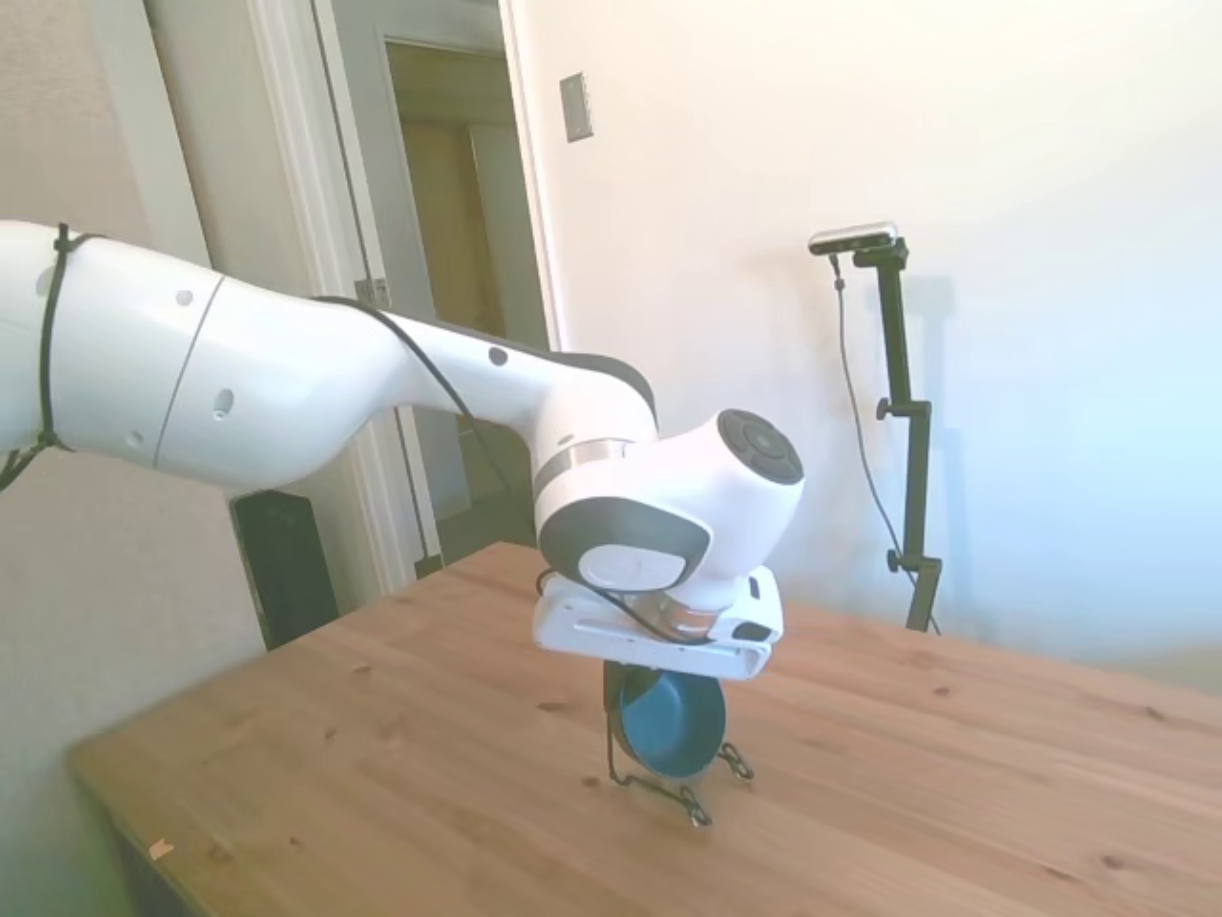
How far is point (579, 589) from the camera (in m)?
0.586
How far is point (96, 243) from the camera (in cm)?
36.3
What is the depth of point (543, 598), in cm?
61.7
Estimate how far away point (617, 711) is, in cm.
70.3
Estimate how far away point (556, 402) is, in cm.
53.3
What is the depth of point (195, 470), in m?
0.385
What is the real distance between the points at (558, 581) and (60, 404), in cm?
34.3
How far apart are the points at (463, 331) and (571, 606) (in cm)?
22.5
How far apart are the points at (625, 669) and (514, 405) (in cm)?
26.1
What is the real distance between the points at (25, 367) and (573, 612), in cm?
38.0
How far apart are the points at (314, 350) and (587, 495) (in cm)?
17.5
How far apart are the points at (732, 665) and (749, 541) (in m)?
0.185
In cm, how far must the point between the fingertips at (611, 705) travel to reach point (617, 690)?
4.6
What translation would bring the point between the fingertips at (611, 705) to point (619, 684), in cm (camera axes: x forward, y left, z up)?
-4.4, -0.7, 3.3
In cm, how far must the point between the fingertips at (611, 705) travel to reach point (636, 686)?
5.7
